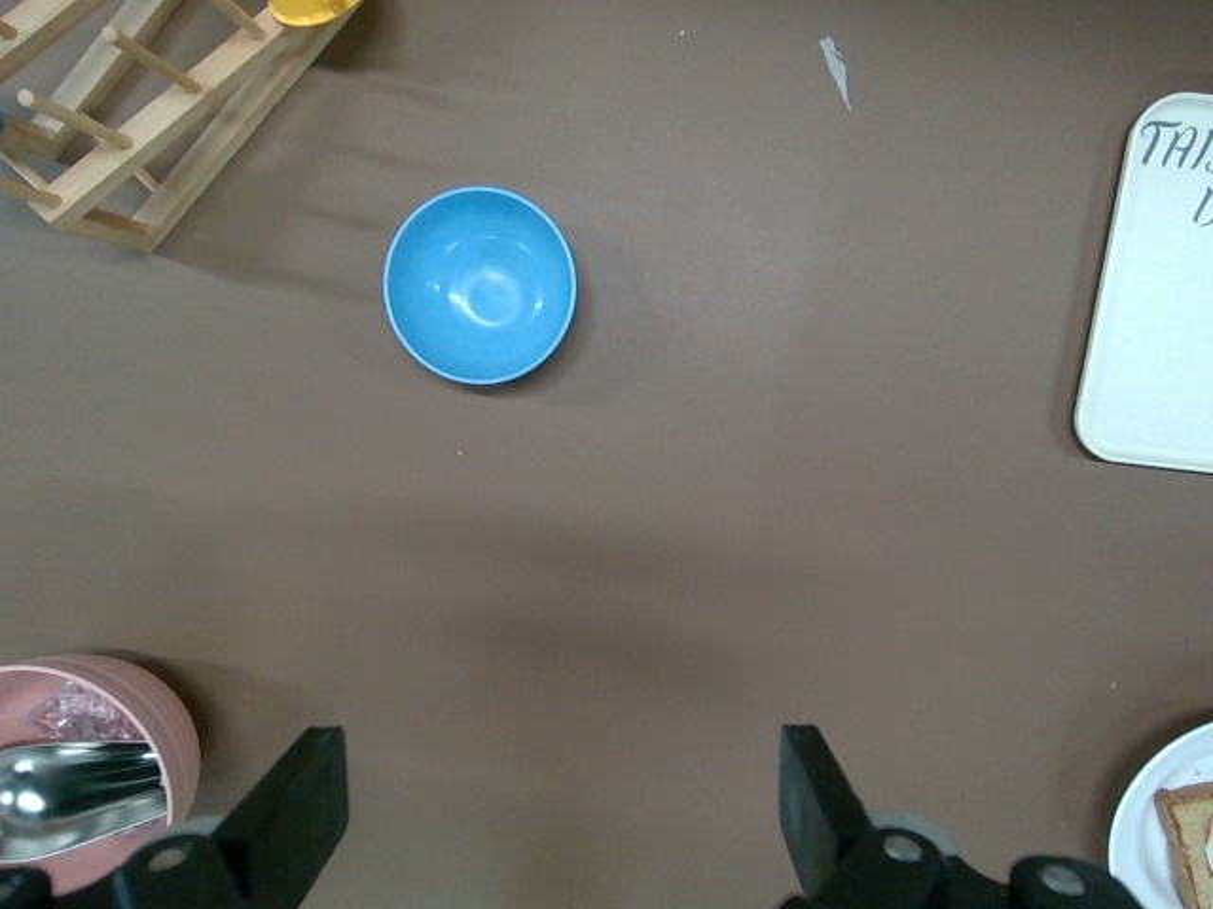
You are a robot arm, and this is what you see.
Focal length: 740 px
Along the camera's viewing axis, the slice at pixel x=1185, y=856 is 559 mm out.
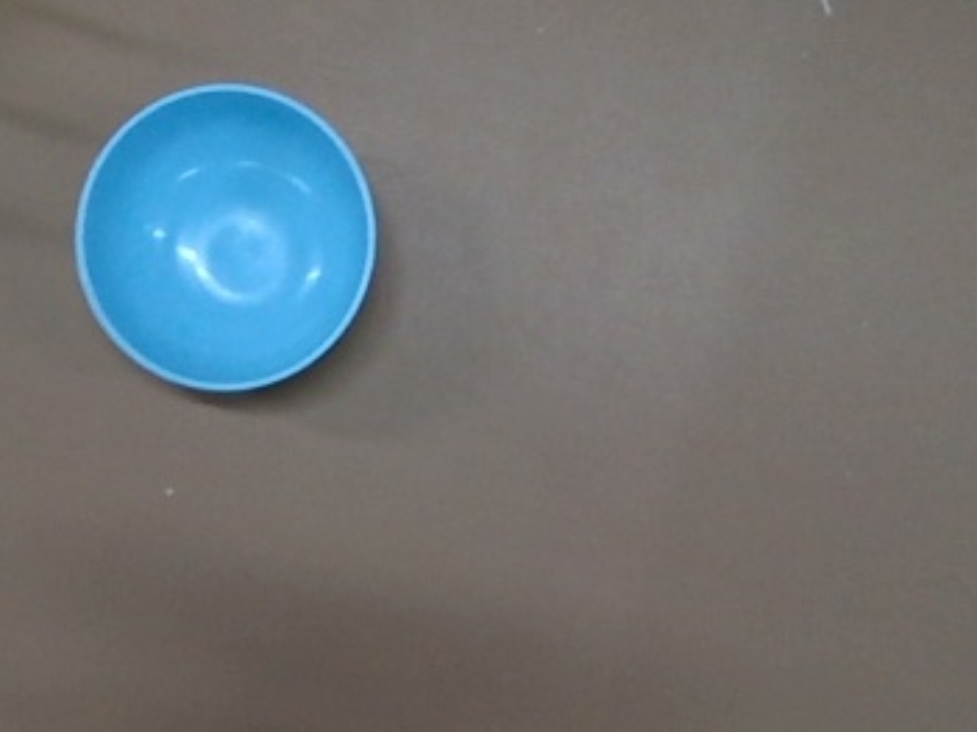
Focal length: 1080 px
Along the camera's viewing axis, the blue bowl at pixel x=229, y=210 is 513 mm out.
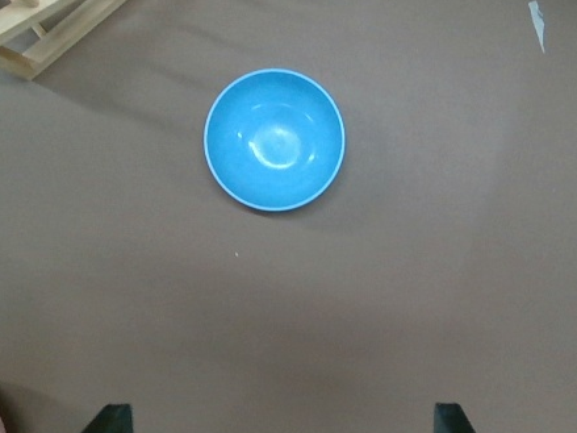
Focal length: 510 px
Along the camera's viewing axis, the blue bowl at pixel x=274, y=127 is 522 mm out.
